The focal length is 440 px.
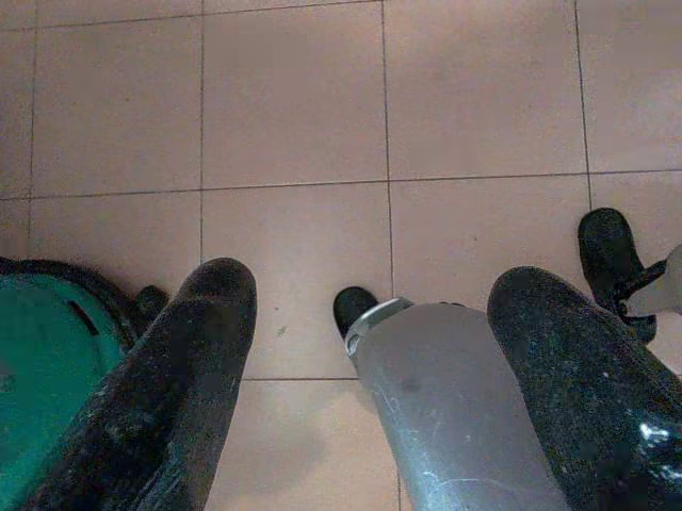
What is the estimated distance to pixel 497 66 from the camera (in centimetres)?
62.3

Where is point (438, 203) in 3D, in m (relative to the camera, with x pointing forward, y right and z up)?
(0.632, 0.138, 0.073)

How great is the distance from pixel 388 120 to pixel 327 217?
0.551ft

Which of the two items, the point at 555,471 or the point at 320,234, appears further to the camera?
the point at 320,234

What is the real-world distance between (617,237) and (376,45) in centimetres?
43.7

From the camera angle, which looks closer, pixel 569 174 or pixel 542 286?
pixel 542 286

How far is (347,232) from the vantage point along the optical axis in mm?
634

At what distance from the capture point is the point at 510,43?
2.041ft

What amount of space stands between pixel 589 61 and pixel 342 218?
419mm

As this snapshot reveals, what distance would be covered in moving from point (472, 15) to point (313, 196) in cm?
35.2

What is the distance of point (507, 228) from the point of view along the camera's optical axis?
61.9 cm

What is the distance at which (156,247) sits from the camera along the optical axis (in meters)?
0.657

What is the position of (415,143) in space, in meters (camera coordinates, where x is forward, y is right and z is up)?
(0.631, 0.104, 0.161)

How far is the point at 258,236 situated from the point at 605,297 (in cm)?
49.5

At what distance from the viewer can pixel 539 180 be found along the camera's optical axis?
0.618 metres

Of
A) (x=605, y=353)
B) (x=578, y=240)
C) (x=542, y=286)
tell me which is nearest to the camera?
(x=605, y=353)

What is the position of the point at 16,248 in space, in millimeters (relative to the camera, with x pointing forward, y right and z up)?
(678, -517, 7)

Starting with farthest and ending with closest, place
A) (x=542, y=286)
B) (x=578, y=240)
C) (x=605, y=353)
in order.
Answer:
(x=578, y=240) → (x=542, y=286) → (x=605, y=353)

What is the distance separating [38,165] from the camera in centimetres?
67.7

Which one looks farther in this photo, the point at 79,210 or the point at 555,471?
the point at 79,210

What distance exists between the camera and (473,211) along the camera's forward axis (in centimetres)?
62.6

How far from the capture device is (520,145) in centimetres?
62.1

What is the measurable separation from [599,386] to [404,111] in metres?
0.615
